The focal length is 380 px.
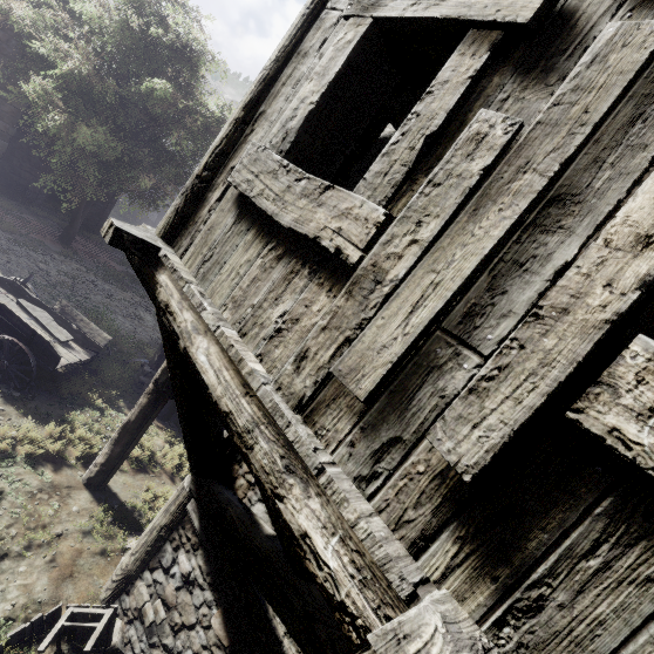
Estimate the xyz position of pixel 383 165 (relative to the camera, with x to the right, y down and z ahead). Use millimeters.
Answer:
(275, -764, 1825)

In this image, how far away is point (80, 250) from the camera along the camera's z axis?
61.3 ft

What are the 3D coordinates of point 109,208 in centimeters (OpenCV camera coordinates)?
(-1255, -682, 2247)

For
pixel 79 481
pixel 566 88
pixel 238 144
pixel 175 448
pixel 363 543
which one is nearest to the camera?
pixel 363 543

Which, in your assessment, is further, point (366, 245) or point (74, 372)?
point (74, 372)

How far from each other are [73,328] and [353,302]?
1023 centimetres

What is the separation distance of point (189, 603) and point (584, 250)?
5504mm

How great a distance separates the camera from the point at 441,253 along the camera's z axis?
4.95ft

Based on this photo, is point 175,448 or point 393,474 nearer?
point 393,474

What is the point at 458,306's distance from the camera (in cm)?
142

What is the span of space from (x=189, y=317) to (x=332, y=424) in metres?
1.20

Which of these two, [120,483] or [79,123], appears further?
[79,123]

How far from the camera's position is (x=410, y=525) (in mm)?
1251

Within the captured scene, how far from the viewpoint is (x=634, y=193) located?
116 cm

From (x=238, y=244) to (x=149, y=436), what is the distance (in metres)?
8.25

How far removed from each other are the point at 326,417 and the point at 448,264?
0.80 meters

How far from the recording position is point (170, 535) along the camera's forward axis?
5015 millimetres

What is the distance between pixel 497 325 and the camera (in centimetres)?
131

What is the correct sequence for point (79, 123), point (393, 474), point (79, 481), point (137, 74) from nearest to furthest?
point (393, 474) → point (79, 481) → point (79, 123) → point (137, 74)

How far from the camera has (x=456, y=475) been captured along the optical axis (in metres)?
1.23

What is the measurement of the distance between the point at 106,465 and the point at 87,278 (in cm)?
1162

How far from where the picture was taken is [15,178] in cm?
2008

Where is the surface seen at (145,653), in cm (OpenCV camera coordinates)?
(-230, 416, 463)
